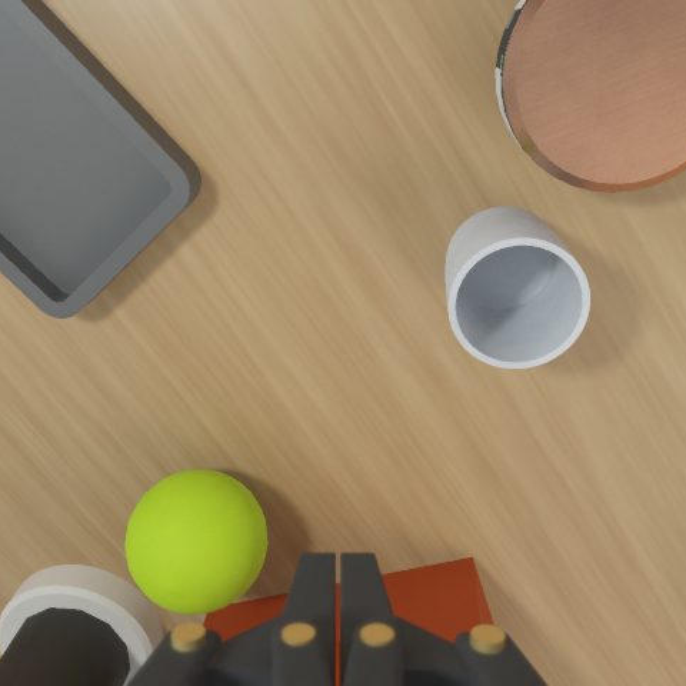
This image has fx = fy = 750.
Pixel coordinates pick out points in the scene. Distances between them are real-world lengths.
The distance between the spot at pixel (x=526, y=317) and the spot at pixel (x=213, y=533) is 6.5 in.
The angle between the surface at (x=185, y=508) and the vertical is 27 deg.
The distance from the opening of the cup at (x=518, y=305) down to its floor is 2.1 in.
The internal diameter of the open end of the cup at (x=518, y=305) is 1.8 in.
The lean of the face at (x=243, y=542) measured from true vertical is 27 deg.
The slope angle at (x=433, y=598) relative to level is 90 deg.
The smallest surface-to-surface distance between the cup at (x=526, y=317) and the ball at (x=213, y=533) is 5.1 in.
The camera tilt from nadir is 23 deg.
